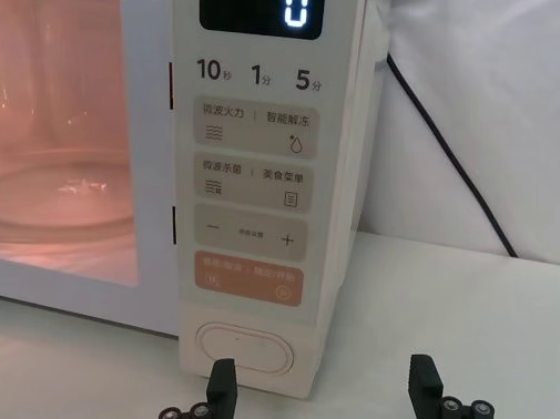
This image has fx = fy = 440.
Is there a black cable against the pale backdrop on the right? Yes, a black cable runs diagonally down the right side.
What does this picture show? A white microwave with a lit interior and a control panel labelled in Chinese stands on a white surface, with two black gripper fingers at the bottom of the view.
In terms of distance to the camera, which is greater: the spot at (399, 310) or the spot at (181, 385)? the spot at (399, 310)
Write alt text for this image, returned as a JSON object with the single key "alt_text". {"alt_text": "Close view of a white microwave's control panel with Chinese labels, beside its glowing window, with black gripper fingers in the foreground"}
